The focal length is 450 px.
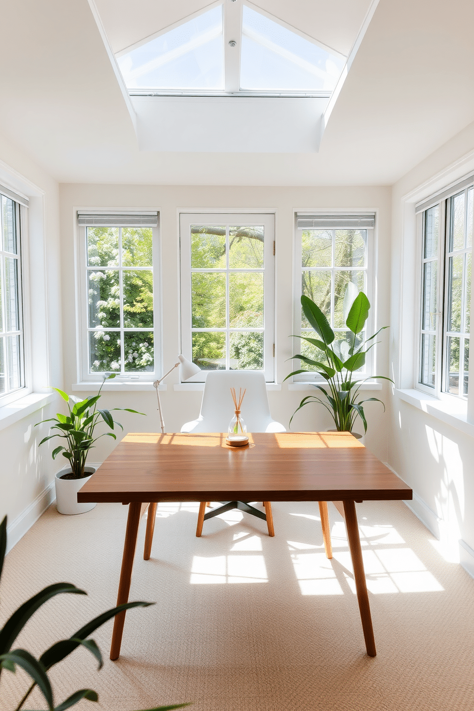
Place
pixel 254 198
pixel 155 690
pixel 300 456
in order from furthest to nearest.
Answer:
pixel 254 198 → pixel 300 456 → pixel 155 690

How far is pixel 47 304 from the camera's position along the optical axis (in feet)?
11.0

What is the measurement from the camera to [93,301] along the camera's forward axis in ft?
12.6

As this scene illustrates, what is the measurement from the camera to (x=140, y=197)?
3.68 m

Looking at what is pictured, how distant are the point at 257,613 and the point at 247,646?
0.68 ft

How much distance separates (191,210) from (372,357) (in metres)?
1.95

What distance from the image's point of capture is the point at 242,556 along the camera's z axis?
8.44 ft

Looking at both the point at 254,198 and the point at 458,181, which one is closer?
the point at 458,181

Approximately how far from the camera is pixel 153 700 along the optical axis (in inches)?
63.7

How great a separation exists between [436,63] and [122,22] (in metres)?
1.41

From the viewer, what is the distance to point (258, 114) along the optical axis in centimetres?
293

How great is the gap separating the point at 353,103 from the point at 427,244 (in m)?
1.39

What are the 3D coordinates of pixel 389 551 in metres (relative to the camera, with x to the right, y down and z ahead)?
(0.89, 1.14, 2.63)

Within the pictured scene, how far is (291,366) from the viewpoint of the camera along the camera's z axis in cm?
385

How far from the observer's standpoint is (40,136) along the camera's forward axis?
8.69 feet

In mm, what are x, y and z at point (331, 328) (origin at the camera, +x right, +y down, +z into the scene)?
(770, -216, 3676)

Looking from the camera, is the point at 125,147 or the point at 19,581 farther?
the point at 125,147

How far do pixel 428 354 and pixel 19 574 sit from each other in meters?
2.97

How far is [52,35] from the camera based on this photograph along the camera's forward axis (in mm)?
1744

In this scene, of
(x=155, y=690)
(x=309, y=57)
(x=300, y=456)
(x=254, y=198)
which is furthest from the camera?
(x=254, y=198)

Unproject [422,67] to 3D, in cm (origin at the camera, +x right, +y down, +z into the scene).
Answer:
(79, -123, 193)

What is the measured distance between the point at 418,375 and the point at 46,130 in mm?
3015

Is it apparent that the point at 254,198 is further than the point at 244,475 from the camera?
Yes
